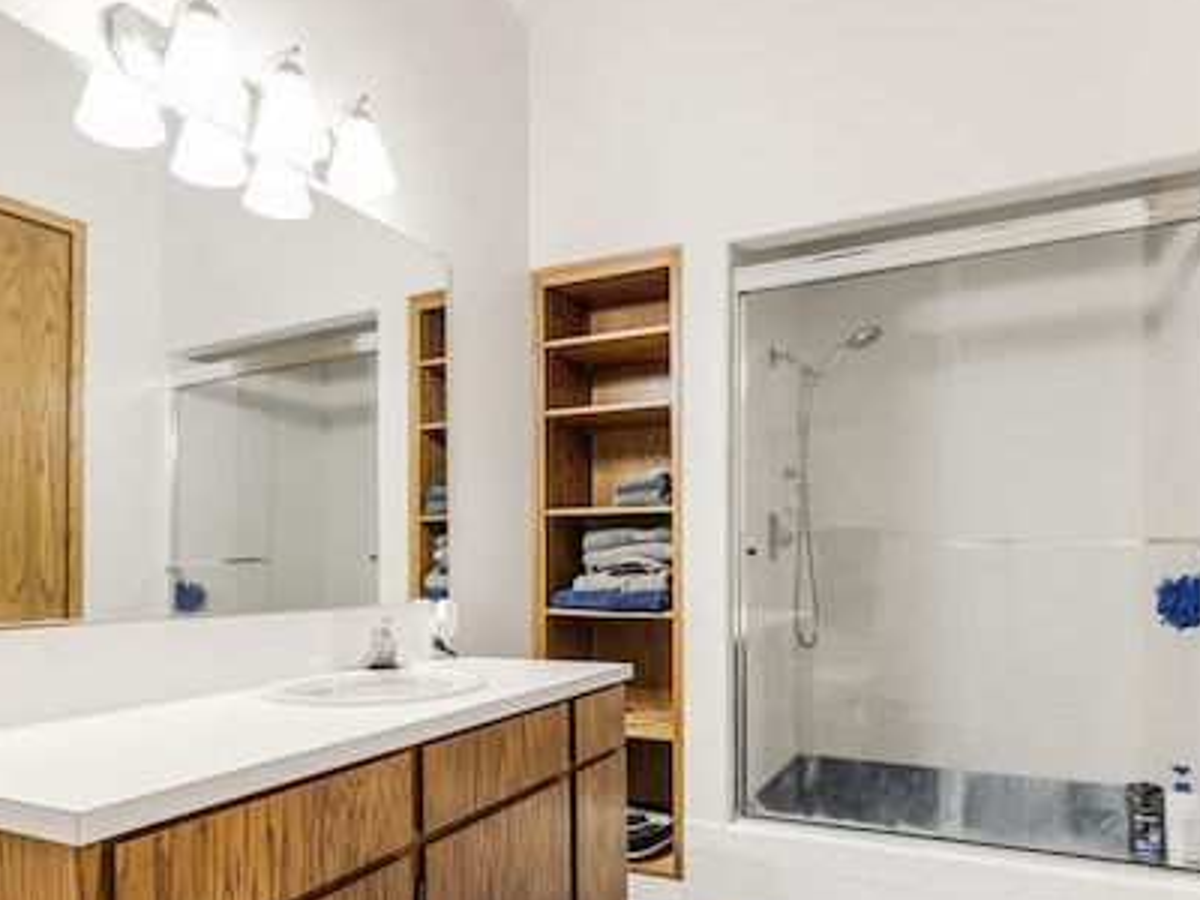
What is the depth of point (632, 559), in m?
2.812
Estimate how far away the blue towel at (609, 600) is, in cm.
274.8
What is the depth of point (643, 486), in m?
2.803
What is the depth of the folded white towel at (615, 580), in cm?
278.7
